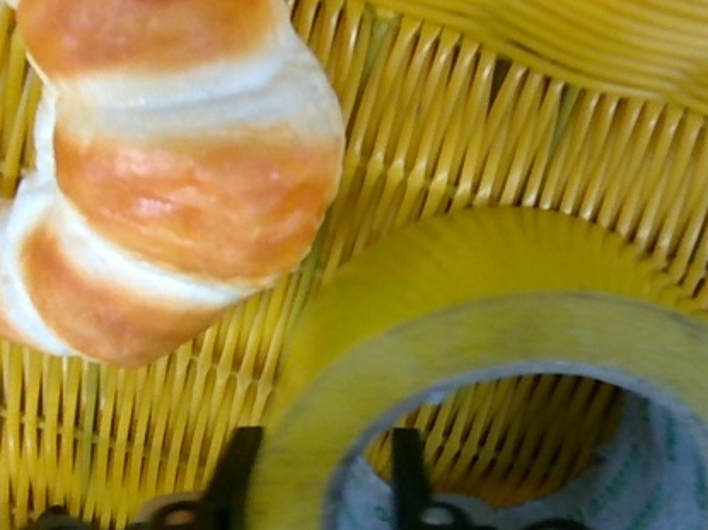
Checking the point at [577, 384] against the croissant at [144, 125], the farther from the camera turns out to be the point at [577, 384].
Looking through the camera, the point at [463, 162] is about 15.0 centimetres away.
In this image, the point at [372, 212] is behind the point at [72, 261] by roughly 4.1 centimetres.
